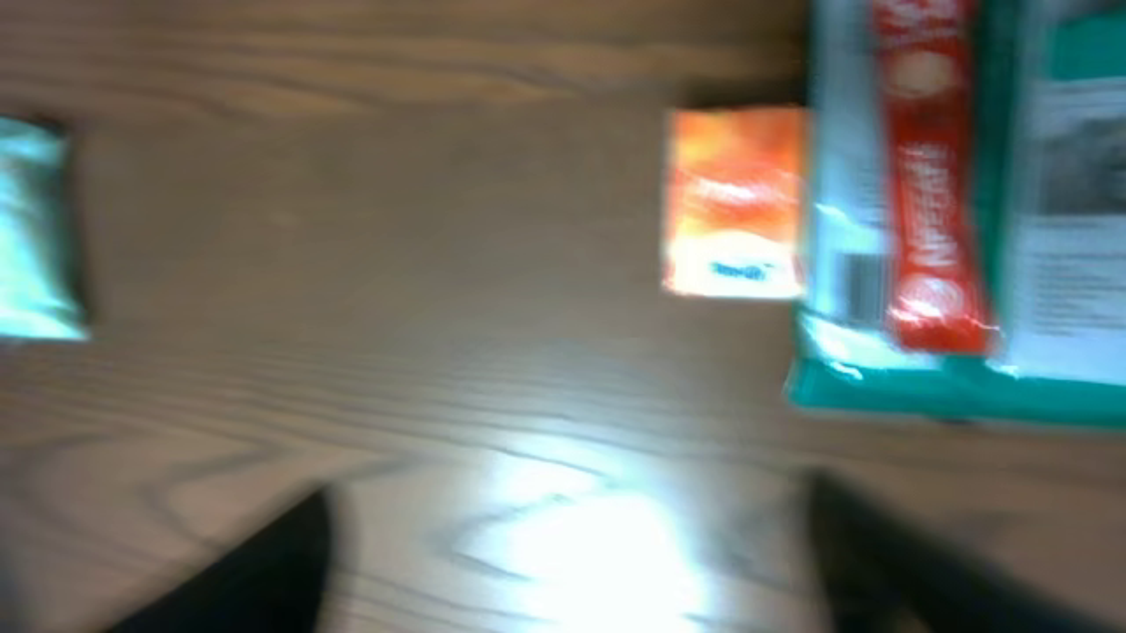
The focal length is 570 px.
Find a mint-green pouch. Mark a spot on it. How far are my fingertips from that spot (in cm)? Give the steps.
Where the fingertips would meet: at (556, 523), depth ~ 9.5 cm
Mint-green pouch: at (41, 310), depth ~ 31.9 cm
Ahead = object depth - fingertip depth = 31.9 - 9.5 = 22.4 cm
Right of the fingertips ~ -29.1 cm
Down from the fingertips ~ -3.7 cm
Straight-line distance = sqrt(ahead**2 + right**2 + down**2) = sqrt(22.4**2 + (-29.1)**2 + (-3.7)**2) = 36.9 cm
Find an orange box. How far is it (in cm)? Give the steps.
Position in the image: (736, 152)
Edge pixels: (731, 295), (737, 109)
Size in the image = sqrt((737 - 731)**2 + (295 - 109)**2) = 186 px
Physical size ~ 7.2 cm
Depth = focal length * physical size / size in the image = 570 * 7.2 / 186 = 22.1 cm
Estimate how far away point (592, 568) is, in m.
0.28
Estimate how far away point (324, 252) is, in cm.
29.9
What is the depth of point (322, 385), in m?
0.31
